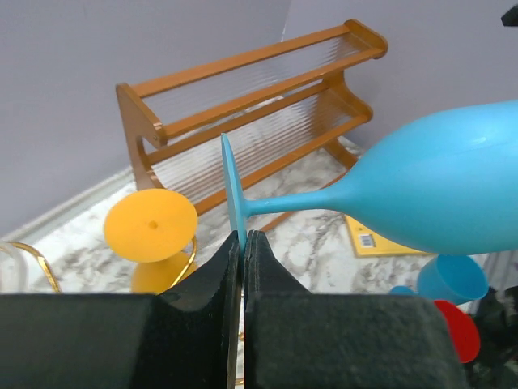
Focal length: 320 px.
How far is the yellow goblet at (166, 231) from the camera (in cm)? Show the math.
Physical size ≈ 6.7 cm
Edges: (121, 256), (197, 216)
Size in pixels = √((197 − 121)² + (256 − 216)²) = 86 px
Depth = focal length × physical size / size in pixels = 320 × 6.7 / 86 = 24.9 cm
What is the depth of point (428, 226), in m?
0.146
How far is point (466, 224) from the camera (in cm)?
14.0
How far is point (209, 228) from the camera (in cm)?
64.8
